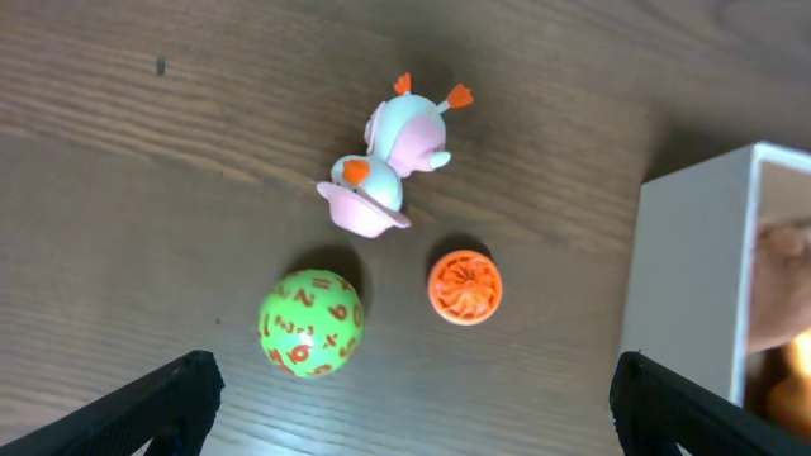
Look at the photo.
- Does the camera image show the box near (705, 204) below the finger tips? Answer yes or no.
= No
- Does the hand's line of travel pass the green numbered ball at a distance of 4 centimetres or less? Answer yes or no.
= No
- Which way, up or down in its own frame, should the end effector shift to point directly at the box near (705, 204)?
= down
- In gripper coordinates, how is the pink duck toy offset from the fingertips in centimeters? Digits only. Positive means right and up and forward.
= [-0.3, +0.8, +20.0]
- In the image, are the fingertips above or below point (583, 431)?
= Above
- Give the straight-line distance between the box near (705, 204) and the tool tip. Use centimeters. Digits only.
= 26.2
